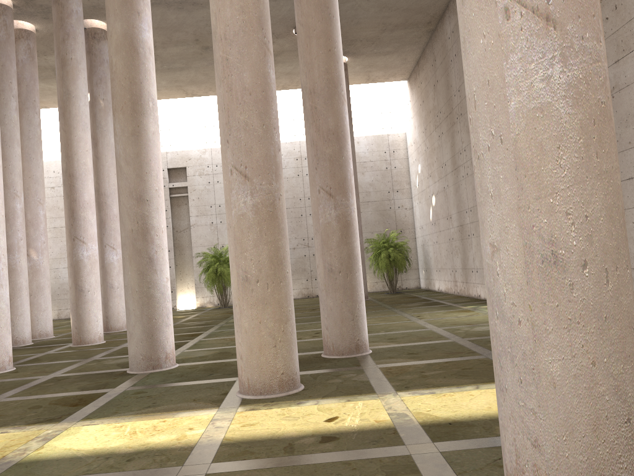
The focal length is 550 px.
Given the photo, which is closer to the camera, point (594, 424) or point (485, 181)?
point (594, 424)

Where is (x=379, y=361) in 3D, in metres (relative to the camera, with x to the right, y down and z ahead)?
(0.98, 1.93, 8.63)

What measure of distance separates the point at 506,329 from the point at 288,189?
85.0ft

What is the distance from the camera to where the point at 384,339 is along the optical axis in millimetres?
11005

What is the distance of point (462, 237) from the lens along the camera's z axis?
20237mm

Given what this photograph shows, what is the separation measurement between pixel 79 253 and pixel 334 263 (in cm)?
859

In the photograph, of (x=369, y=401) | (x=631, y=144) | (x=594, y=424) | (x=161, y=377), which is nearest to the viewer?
(x=594, y=424)

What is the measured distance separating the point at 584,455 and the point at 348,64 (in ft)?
77.2

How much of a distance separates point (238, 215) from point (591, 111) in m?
4.72

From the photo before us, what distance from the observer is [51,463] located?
4.91 metres

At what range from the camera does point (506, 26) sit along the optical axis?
9.94ft

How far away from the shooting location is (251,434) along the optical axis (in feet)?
17.4

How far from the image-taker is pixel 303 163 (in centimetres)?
2880

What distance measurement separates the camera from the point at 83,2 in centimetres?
1737

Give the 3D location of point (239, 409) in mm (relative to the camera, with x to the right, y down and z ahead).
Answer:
(-885, 1965, 6302)

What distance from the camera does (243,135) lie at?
6.96 m

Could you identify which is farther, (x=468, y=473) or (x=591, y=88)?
(x=468, y=473)

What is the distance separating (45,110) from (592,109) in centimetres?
3097

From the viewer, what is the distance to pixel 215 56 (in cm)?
723

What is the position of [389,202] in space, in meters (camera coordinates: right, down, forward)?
(3.81, -1.83, 28.78)

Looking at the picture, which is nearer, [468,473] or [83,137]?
[468,473]

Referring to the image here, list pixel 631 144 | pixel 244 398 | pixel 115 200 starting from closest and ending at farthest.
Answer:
pixel 244 398, pixel 631 144, pixel 115 200

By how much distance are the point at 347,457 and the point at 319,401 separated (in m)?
1.93
